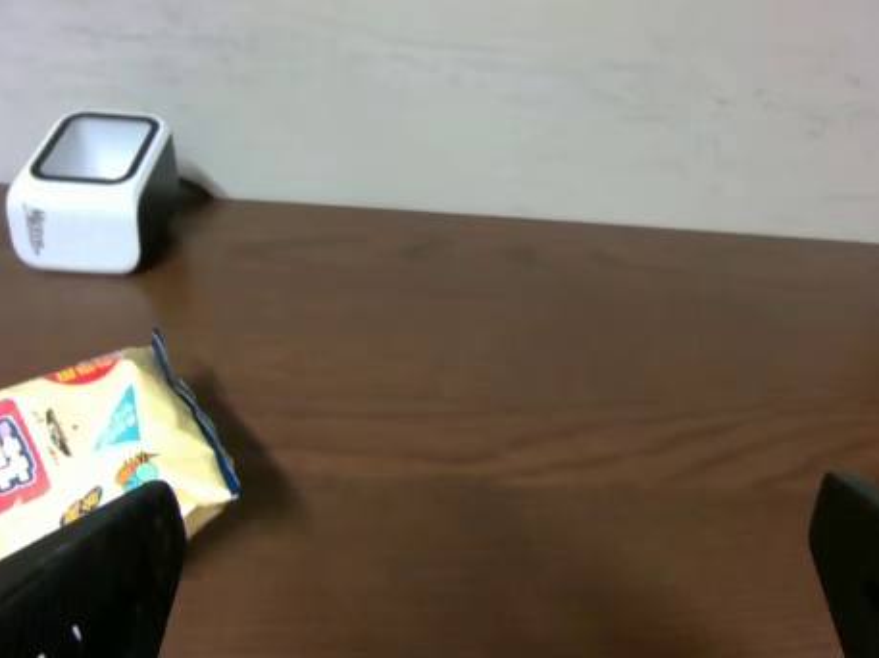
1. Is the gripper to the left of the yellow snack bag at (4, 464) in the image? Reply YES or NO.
NO.
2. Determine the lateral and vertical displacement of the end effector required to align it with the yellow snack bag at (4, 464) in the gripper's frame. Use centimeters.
17.9 left and 7.7 down
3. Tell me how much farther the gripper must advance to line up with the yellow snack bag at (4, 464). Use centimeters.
11.2
